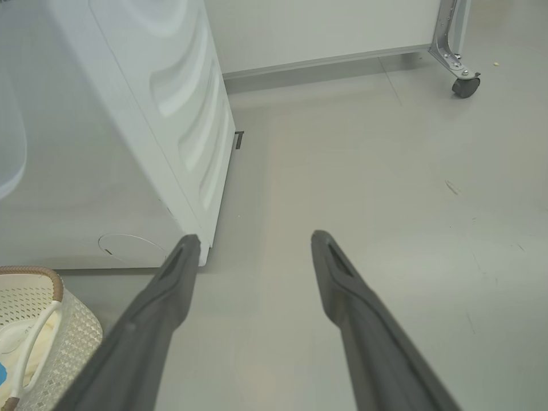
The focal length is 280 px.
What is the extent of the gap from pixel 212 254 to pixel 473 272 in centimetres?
42.7

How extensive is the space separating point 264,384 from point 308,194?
13.71 inches

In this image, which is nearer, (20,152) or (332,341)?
(20,152)

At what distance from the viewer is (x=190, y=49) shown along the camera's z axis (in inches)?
17.89

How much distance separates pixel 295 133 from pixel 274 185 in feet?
0.618

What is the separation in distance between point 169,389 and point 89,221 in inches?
10.36

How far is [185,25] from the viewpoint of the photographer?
43.2 centimetres

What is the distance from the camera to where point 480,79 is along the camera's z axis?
0.778 m

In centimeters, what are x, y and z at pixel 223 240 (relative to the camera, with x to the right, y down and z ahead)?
(-9.7, 6.8, 54.8)

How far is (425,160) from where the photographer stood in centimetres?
61.4

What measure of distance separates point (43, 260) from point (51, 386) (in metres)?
0.255

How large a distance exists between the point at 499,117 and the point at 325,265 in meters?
0.788

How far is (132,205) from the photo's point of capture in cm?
35.5

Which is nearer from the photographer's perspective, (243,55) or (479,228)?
(479,228)

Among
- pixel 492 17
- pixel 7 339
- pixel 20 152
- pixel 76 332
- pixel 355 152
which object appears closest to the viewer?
pixel 20 152

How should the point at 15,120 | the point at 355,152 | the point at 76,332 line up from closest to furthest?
the point at 15,120, the point at 76,332, the point at 355,152

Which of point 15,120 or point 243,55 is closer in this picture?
point 15,120

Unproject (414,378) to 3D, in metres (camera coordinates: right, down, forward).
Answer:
(0.030, 0.038, 0.063)

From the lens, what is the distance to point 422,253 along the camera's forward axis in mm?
477

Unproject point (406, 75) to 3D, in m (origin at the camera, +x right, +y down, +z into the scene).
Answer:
(0.385, -0.380, 0.844)

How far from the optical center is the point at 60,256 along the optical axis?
1.552 feet

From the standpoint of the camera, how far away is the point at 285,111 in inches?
32.12

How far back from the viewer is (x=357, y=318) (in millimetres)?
80
